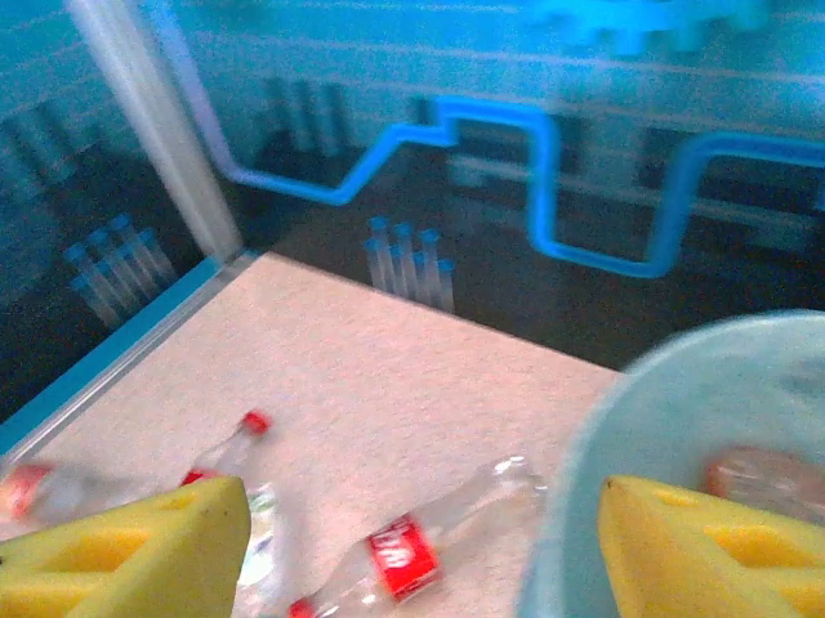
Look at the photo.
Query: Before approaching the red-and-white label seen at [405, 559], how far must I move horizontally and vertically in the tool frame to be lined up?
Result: left 10 millimeters and down 289 millimeters
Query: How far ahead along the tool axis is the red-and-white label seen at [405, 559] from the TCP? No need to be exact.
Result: roughly 211 millimeters
